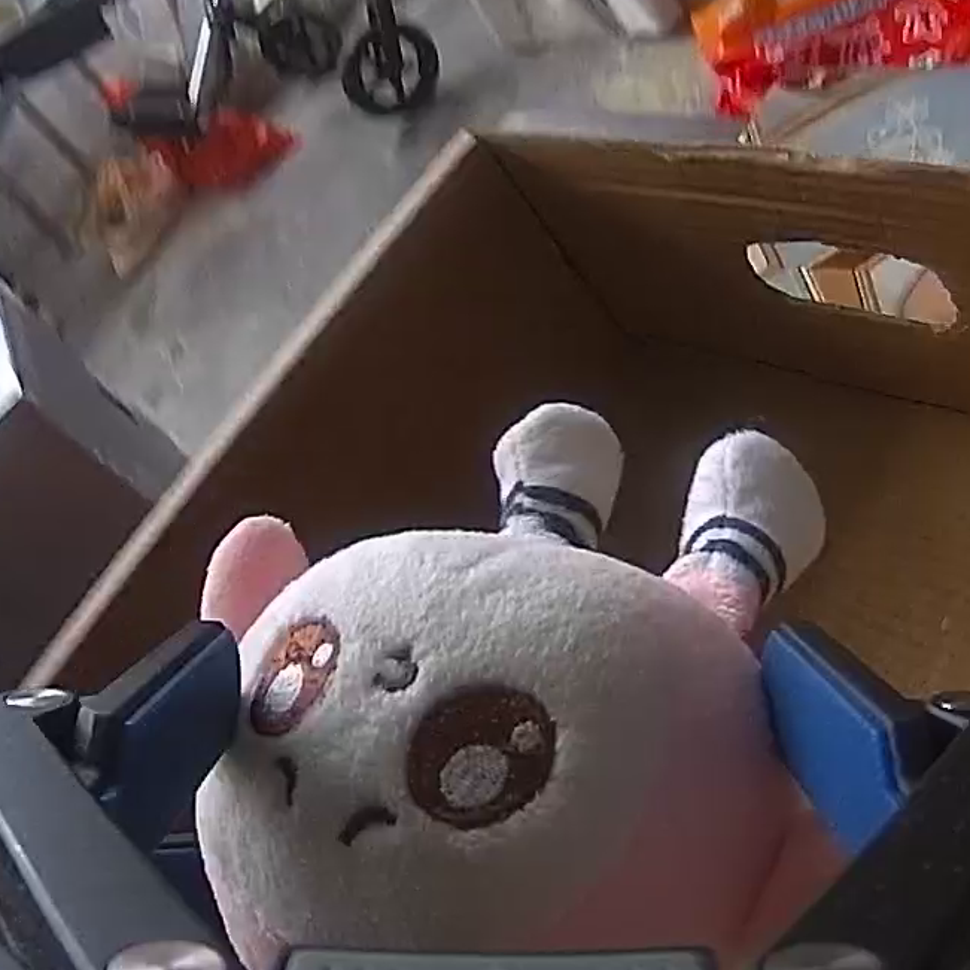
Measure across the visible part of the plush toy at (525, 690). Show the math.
True span ≈ 5.9 cm
Edges: (243, 690), (760, 690)
Apparent span = 760 − 243 = 517 px
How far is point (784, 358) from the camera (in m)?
0.451
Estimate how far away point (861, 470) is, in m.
0.414
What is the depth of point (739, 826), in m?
0.112
